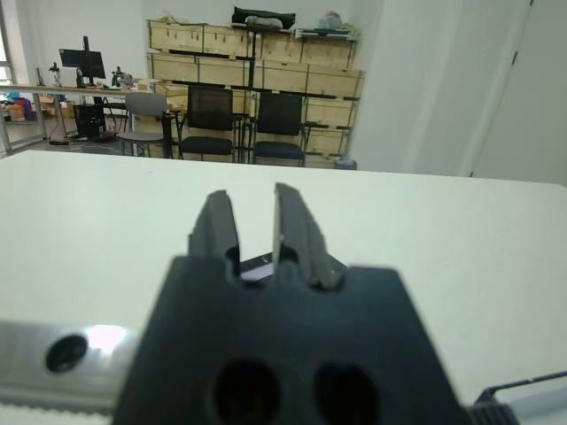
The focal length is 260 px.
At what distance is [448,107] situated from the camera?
6.968 ft

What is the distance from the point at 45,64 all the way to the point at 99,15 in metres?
0.837

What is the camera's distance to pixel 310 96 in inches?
103.29

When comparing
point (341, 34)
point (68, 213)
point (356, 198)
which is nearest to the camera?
point (68, 213)

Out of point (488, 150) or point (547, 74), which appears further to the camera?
point (488, 150)

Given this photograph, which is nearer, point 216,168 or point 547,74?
point 216,168

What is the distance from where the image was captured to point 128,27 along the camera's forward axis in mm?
2651

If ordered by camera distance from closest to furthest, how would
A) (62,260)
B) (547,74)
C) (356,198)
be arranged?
(62,260)
(356,198)
(547,74)

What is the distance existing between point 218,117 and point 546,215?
241.9 cm

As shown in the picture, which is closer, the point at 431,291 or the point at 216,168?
the point at 431,291

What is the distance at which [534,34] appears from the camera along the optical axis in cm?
162.8

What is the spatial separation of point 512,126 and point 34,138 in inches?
168.14

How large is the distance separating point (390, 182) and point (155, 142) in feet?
6.846

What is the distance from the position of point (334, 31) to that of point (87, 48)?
8.038ft

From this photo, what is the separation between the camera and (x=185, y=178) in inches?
19.23

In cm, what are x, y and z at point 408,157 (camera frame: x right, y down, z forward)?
(127.7, -52.7, 240.7)

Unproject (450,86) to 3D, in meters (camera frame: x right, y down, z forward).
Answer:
(1.441, -1.025, 2.071)

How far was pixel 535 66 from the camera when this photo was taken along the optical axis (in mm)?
1622

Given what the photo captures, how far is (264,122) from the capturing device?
8.024 feet

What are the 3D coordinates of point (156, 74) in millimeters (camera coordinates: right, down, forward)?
(-1135, -1390, 2593)

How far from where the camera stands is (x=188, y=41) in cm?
248.4

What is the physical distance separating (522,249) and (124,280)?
486 millimetres

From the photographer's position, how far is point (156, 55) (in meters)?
2.518
